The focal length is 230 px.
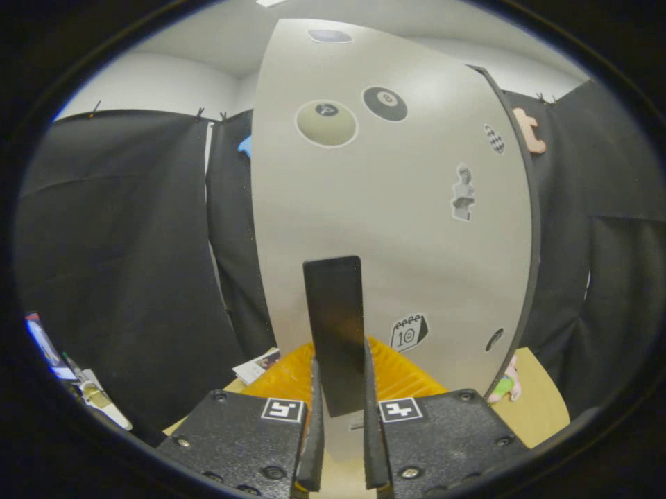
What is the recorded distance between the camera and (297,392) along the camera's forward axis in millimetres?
92

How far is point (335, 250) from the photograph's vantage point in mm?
156

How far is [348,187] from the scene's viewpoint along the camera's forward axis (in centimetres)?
15.7

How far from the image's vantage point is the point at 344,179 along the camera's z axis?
6.13 inches

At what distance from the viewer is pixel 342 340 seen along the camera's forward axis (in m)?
0.135

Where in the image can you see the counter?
(535, 402)

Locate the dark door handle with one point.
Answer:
(334, 333)

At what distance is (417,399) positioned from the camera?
0.068m
